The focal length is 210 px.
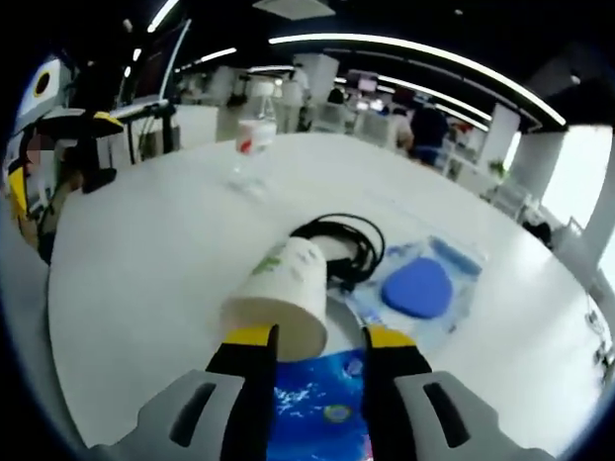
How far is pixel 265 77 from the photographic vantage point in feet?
13.88

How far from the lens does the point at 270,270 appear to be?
0.417 feet

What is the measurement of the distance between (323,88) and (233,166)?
17.394 ft

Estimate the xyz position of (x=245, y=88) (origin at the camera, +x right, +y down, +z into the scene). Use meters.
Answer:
(-1.613, -3.620, 4.291)

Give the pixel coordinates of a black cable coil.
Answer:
[340, 235]

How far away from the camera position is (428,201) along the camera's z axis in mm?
460

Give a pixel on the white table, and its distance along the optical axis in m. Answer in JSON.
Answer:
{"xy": [138, 250], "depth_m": 0.186}

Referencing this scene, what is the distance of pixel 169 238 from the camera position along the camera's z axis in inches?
8.37

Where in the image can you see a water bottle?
(247,142)

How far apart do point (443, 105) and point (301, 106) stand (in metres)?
3.78

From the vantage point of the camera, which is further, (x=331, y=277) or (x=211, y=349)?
(x=331, y=277)

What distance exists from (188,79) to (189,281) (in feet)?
19.15

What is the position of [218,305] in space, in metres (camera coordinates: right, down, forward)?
(-0.078, 0.064, 0.162)

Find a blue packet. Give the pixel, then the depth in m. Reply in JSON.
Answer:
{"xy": [320, 394], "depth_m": 0.107}

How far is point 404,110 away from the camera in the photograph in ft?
7.61

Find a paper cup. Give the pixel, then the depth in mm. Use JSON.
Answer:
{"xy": [282, 300], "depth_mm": 102}

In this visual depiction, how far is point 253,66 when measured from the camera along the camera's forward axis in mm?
4041

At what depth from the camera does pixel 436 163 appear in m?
2.25

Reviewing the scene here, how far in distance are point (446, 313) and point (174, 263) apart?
292mm

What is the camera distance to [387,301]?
0.609 ft

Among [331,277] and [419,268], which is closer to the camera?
[331,277]

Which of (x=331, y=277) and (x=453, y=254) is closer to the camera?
(x=331, y=277)
